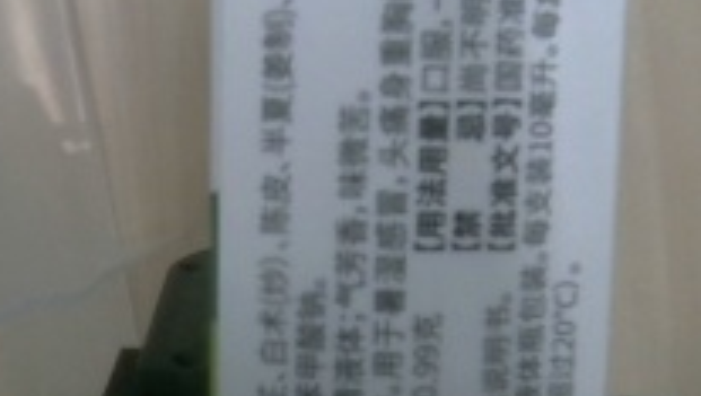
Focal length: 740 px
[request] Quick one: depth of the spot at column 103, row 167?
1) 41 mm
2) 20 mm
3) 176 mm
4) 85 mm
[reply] 3
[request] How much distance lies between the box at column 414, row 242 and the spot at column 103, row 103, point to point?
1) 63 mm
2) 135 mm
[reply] 2
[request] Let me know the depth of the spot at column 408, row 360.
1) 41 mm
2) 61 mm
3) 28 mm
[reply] 2
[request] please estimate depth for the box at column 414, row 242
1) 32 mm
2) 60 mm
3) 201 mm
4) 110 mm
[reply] 2
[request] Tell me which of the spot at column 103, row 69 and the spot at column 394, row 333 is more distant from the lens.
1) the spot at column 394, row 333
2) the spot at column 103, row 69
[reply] 2
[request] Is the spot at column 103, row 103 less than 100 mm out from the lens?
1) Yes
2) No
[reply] 2
